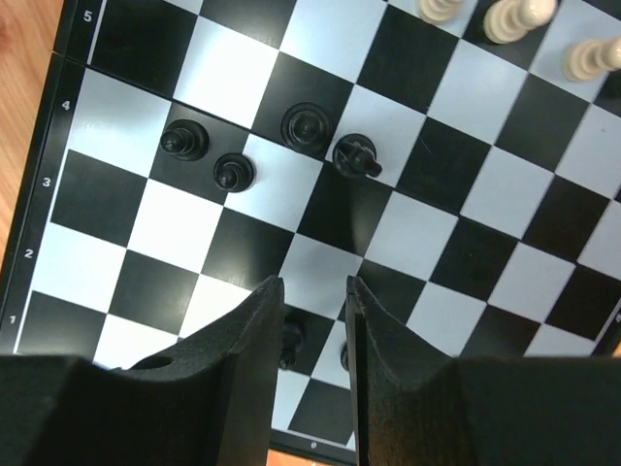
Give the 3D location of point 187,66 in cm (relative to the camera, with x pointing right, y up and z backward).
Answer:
(-4.6, 6.2, -15.8)

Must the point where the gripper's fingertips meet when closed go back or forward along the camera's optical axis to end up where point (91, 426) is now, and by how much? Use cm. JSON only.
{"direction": "back", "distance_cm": 11.0}

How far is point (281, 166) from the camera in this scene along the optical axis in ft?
0.554

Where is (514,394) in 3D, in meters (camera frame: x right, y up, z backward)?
(0.016, -0.012, -0.031)

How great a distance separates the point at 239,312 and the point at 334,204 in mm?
80

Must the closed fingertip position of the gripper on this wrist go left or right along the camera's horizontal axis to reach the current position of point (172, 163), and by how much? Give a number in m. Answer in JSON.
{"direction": "left", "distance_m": 0.056}

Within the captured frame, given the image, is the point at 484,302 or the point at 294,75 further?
the point at 484,302

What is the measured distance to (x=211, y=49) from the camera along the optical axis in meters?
0.157

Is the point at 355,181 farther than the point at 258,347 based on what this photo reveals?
Yes

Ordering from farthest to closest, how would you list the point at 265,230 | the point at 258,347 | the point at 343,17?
the point at 265,230 > the point at 343,17 > the point at 258,347

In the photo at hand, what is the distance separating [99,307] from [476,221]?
0.547ft

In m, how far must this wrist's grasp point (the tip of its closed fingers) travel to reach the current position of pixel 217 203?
0.055

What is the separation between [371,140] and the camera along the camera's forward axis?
0.167m

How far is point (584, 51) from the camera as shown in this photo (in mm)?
150

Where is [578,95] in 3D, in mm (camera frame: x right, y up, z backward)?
(111, 57, -165)

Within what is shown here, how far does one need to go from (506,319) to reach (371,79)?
0.125 meters

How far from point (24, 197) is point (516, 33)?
19.9cm

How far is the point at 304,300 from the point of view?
0.605 ft

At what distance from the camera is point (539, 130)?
168mm

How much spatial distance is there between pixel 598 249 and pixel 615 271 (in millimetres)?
15

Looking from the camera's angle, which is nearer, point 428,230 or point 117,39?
point 117,39

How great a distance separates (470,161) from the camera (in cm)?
17.0

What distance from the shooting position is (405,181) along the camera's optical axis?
0.172m

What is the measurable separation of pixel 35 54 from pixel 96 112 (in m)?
0.039

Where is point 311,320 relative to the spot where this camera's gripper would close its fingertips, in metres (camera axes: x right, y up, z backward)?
(-0.001, -0.021, -0.038)

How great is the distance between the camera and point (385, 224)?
0.177 metres

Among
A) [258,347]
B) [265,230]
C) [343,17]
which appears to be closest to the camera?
[258,347]
